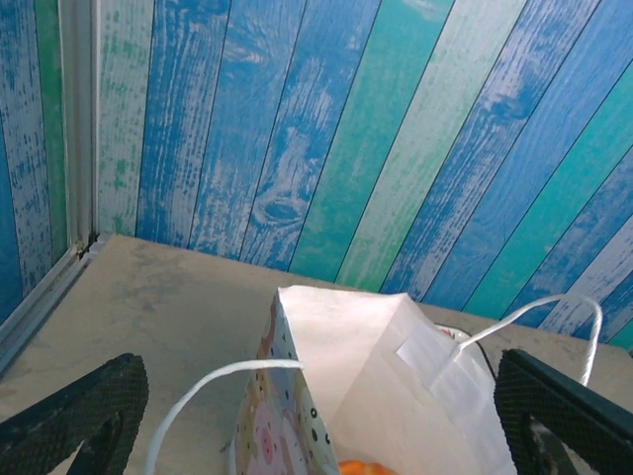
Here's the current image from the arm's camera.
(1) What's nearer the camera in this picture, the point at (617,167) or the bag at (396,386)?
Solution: Should be the bag at (396,386).
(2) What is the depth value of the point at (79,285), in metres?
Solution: The depth is 0.555 m.
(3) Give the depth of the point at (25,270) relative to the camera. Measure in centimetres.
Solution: Roughly 53.7 cm from the viewpoint.
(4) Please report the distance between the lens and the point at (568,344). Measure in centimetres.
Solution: 81.8 cm or so.
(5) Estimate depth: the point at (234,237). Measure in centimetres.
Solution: Maybe 70.3 cm.
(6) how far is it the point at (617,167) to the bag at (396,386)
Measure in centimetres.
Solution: Roughly 59.6 cm in a straight line.
